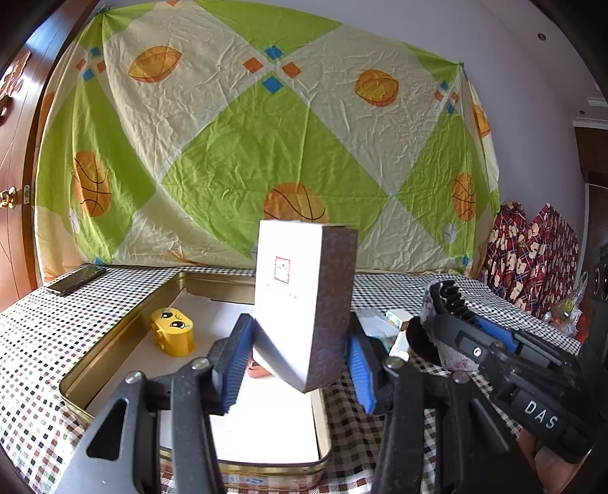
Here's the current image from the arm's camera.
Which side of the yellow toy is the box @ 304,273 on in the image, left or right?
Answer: Right
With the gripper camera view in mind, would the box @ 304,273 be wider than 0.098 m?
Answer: No
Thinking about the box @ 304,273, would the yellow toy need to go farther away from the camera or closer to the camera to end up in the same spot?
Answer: Closer
